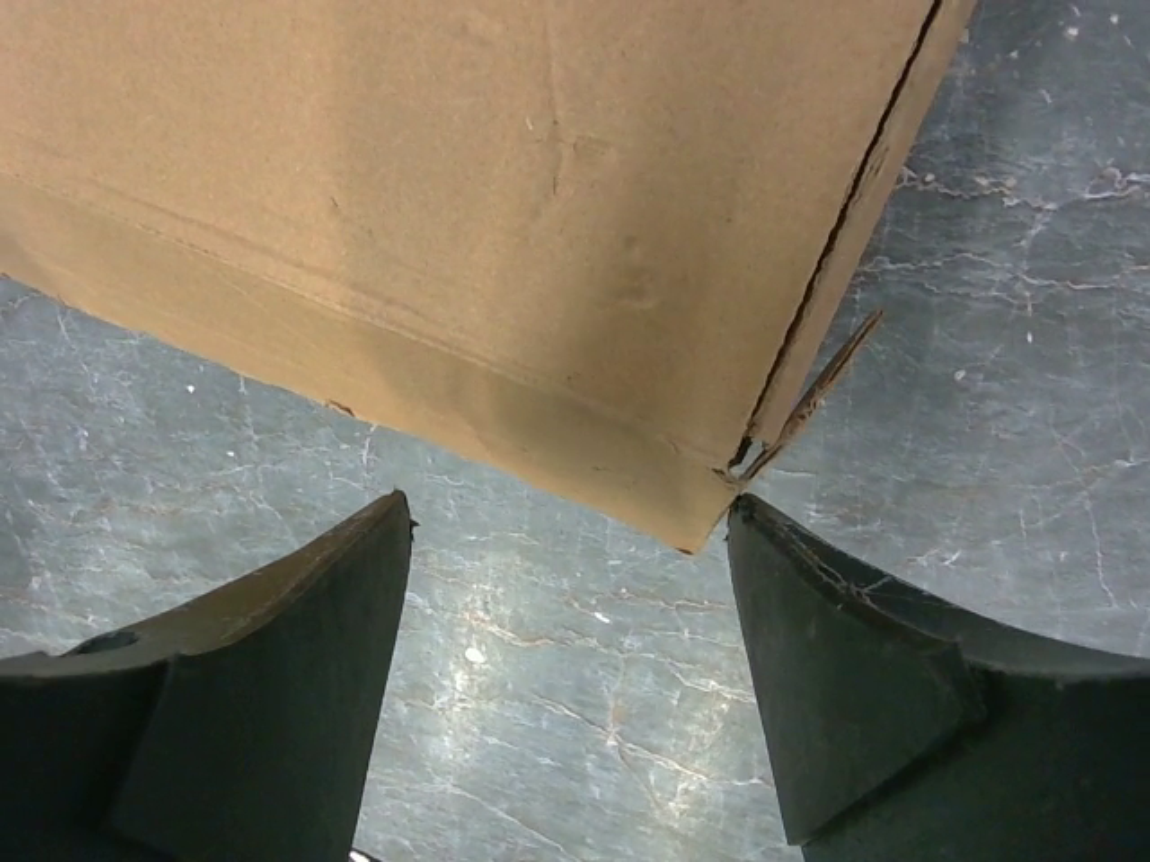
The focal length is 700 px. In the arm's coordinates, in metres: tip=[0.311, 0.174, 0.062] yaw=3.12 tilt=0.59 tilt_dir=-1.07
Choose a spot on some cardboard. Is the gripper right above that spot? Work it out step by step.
Cardboard: at (548, 237)
Going straight down, the gripper lands at: (626, 426)
Offset right in the picture ≈ 0.003 m
Offset up in the picture ≈ 0.058 m
Picture right, in the arm's axes = (cos(yaw), sin(yaw)) = (cos(3.12), sin(3.12)) = (-1.000, 0.022)
Picture up, in the arm's axes = (-sin(yaw), cos(yaw)) = (-0.022, -1.000)
Move = offset right * picture right + offset up * picture up = 0.003 * (-1.000, 0.022) + 0.058 * (-0.022, -1.000) = (-0.004, -0.058) m
Target = tip + move = (0.311, 0.174) + (-0.004, -0.058) = (0.307, 0.116) m
Length of the move = sqrt((-0.004)^2 + (-0.058)^2) = 0.058 m
Lined up (within 0.02 m)? 0.058 >= 0.02, so no
